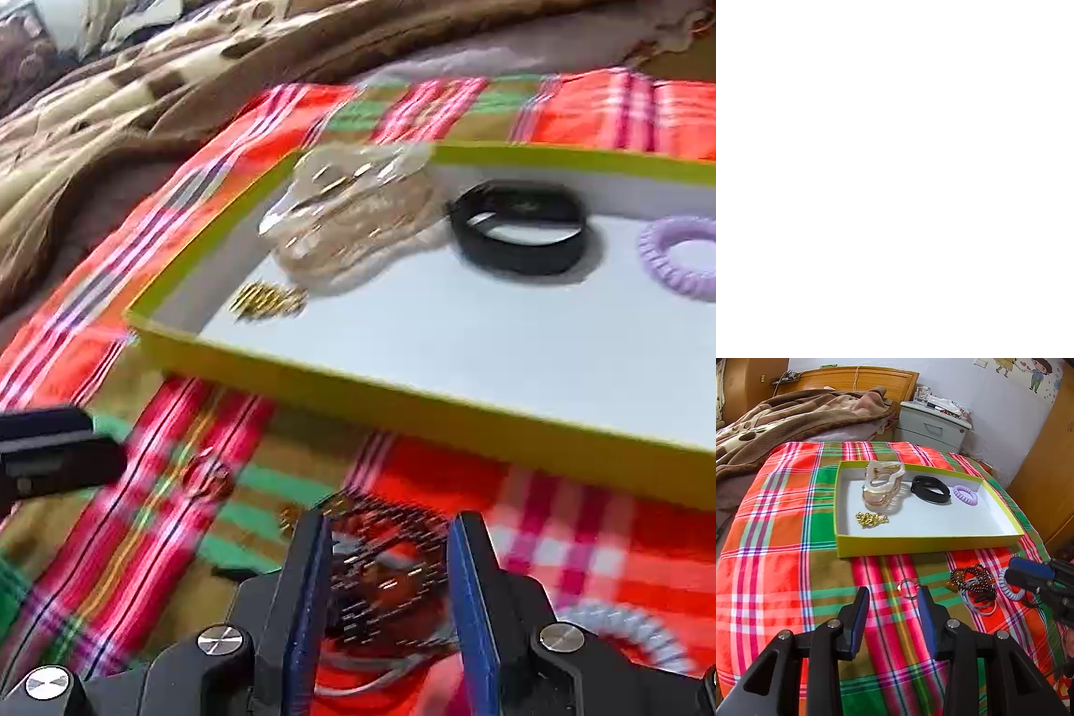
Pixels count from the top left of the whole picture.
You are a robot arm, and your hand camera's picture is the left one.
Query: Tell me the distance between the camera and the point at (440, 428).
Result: Around 17.7cm.
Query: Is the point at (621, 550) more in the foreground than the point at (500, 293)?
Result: Yes
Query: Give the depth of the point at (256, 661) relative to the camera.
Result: It's about 7.4cm away.
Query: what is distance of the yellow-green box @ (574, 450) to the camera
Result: Looks like 15.1cm.
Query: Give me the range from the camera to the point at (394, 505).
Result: I'd say 17.7cm.
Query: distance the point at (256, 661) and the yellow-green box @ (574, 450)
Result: Roughly 10.9cm.
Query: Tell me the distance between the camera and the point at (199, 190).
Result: About 39.6cm.
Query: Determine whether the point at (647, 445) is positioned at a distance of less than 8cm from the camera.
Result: No
